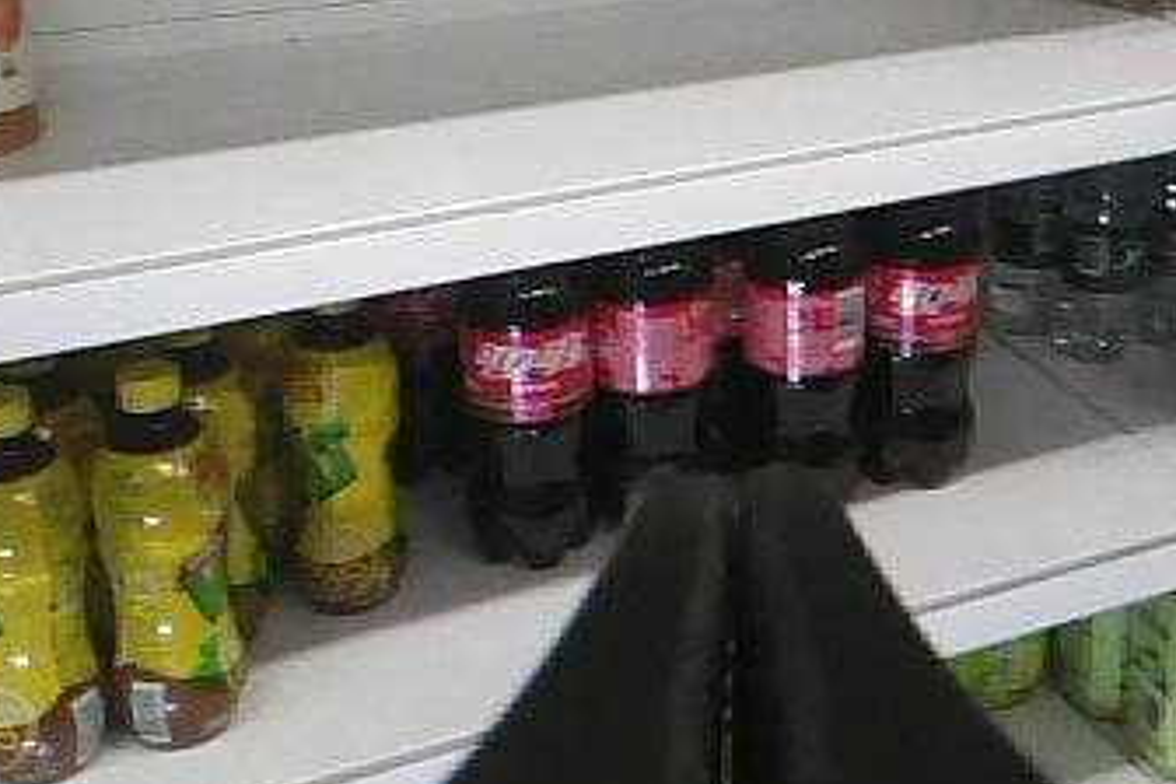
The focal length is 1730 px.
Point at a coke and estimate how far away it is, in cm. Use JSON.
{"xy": [922, 288], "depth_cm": 106.9}
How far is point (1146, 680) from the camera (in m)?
1.227
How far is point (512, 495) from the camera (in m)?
1.020
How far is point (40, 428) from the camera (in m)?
0.840
